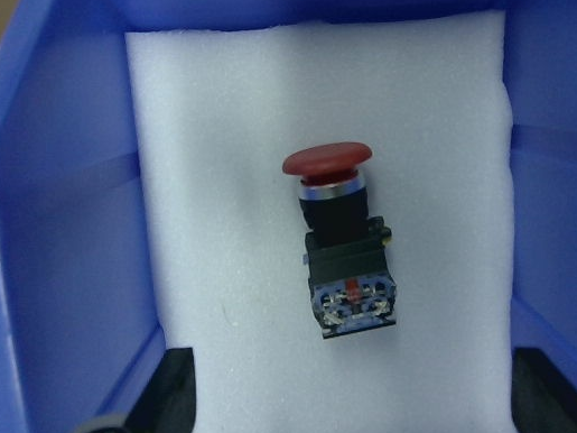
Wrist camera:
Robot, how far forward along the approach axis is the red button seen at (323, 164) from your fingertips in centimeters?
5.6
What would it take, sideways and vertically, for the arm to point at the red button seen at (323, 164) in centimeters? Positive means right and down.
-1.1, -5.4
